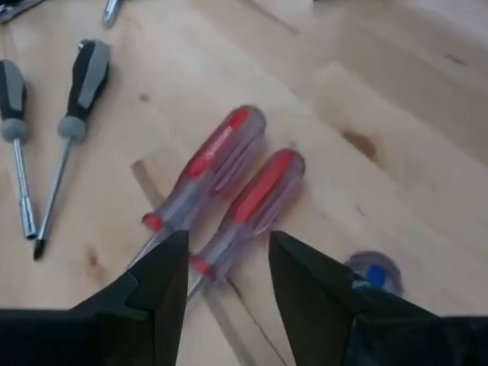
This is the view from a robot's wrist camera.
> Once the photo is flipped left to right, which side of the frame holds the thin metal shaft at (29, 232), right or left?
right
> If your eyes travel down the frame, which of the thin metal shaft or the ribbed black tool handle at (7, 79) is the final one they meet?
the thin metal shaft
> Taking image rows numbered from the bottom, is the row of the thin metal shaft minus the row of the ribbed black tool handle positive or negative?
negative
